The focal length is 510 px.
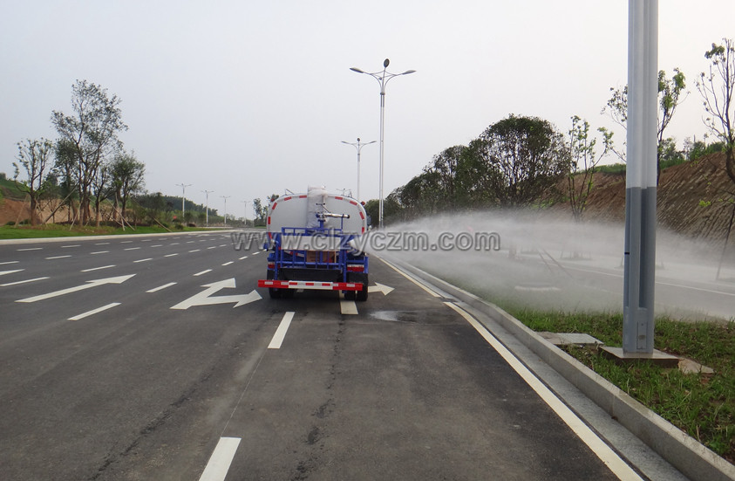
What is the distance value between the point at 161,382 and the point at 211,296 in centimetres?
599

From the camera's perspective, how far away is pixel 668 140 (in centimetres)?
1966

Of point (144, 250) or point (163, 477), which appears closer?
point (163, 477)

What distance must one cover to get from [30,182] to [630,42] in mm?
46679

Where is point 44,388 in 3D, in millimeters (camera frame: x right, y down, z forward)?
(-2950, 1355, 4684)

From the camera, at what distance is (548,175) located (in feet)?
66.6

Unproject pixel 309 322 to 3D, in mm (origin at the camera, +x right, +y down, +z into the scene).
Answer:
(-960, 1347, 8422)

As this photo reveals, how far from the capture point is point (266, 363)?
578 centimetres

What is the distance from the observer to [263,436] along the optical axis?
3779mm

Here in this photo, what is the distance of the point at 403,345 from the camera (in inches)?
271

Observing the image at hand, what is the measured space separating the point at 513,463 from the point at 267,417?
1926 mm

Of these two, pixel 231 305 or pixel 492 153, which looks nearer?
pixel 231 305

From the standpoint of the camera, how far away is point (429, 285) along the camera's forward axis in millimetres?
14156

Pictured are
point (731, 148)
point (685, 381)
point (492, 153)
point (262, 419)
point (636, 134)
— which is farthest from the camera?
point (492, 153)

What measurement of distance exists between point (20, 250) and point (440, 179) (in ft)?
86.9

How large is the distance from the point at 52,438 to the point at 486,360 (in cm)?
441

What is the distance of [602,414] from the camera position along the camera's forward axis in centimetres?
438

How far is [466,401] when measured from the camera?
15.4ft

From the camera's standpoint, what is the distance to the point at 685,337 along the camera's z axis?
266 inches

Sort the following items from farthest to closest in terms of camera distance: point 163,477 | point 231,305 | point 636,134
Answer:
point 231,305 > point 636,134 > point 163,477

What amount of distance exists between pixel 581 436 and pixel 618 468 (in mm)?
523

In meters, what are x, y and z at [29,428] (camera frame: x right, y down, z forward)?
(-2.50, 1.39, 3.79)

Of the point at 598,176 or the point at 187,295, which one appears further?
the point at 598,176
